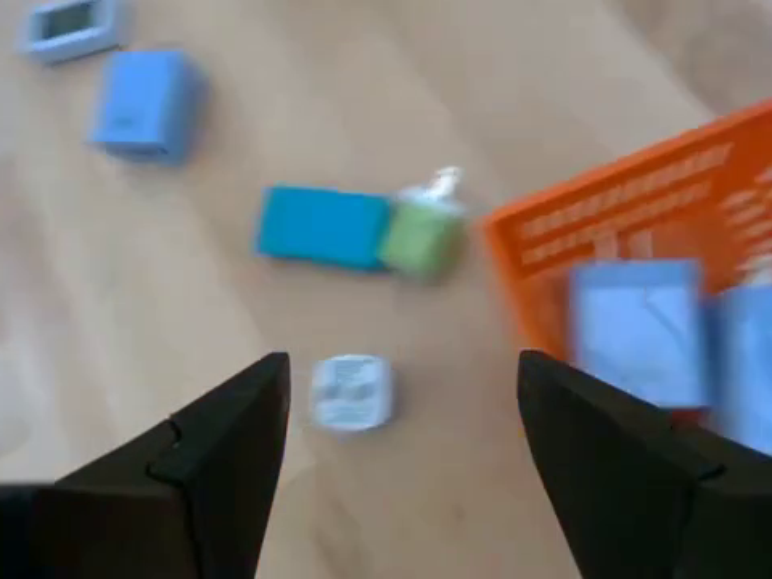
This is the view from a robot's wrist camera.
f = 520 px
**Which side is the orange tray at [743, 190] on compared to the white plug block at [351, 394] in the image, right or left?**
right

**Is a gripper opening of 0.07 metres too small to fit around the white plug block at [351, 394]?**
no

**Quick one: in the image, is the orange tray at [743, 190] down or up from the white plug block at [351, 394]?**
up

